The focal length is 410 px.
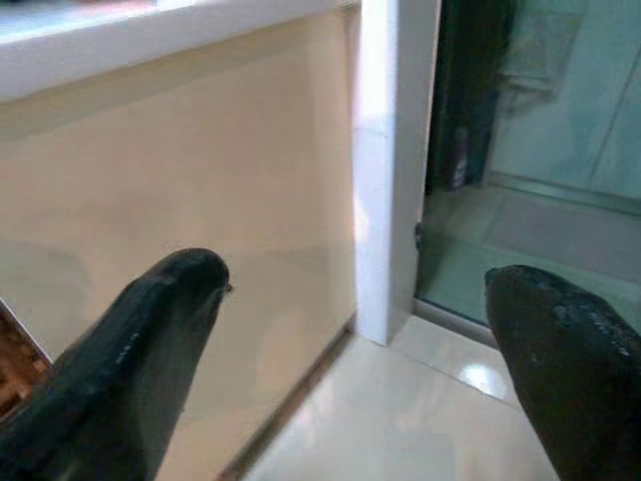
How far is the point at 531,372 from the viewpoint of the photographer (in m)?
0.082

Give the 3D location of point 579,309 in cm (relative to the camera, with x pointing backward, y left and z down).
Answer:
(-7.2, -4.6, 1.3)

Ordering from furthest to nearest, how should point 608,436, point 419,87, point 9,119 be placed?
1. point 419,87
2. point 9,119
3. point 608,436

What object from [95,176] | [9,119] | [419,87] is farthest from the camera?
[419,87]

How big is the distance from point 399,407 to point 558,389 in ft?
2.747

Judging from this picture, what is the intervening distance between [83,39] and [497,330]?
35.3 cm

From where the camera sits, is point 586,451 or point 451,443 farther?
point 451,443

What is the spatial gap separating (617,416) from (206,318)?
7.9 centimetres

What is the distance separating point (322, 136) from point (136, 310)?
0.582m

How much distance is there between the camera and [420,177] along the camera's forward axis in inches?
30.35

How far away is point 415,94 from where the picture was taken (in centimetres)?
65.6

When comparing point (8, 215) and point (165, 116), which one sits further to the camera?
point (165, 116)

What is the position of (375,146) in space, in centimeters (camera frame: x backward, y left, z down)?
(-69.4, -8.9, -15.3)

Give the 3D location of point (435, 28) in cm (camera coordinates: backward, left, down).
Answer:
(-63.2, -17.6, -32.5)

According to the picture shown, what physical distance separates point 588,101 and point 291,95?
0.703 m

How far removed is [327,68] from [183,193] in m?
0.286

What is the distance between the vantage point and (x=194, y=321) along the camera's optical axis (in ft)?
0.280

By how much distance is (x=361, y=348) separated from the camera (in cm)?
94.8

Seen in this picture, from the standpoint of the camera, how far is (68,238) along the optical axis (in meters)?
0.362

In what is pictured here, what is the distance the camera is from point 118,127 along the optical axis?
0.356 meters

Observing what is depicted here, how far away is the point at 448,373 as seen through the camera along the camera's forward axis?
88.0 centimetres

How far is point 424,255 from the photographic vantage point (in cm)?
103.4
